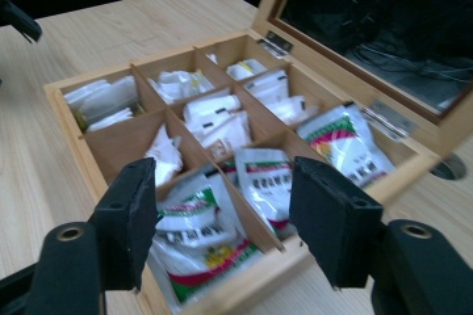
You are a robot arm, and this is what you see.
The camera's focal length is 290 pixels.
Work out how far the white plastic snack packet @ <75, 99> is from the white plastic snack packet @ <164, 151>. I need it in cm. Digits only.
9.5

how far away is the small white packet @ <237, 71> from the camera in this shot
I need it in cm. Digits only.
32.1

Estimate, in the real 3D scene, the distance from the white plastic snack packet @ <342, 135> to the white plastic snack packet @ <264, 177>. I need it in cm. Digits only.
8.5

